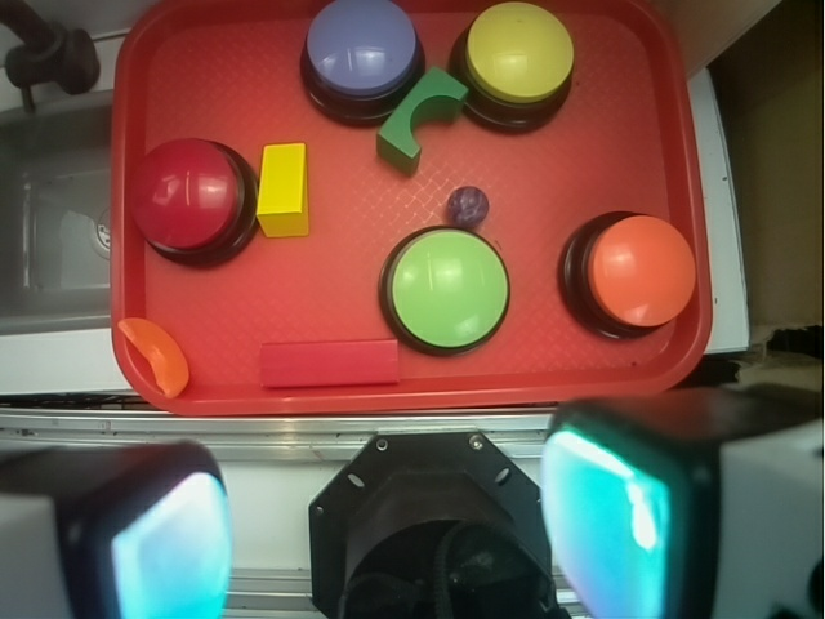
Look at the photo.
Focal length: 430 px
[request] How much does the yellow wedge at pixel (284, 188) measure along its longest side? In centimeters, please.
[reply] 6.2cm
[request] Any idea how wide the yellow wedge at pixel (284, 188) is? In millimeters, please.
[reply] 32mm
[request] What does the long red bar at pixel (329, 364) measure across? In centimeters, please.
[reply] 2.8cm
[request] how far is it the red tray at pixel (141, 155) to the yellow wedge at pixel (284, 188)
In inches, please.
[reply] 4.5in
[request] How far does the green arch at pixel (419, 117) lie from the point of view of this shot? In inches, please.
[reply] 11.1in
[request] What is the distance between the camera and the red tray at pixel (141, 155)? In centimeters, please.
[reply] 29.3cm
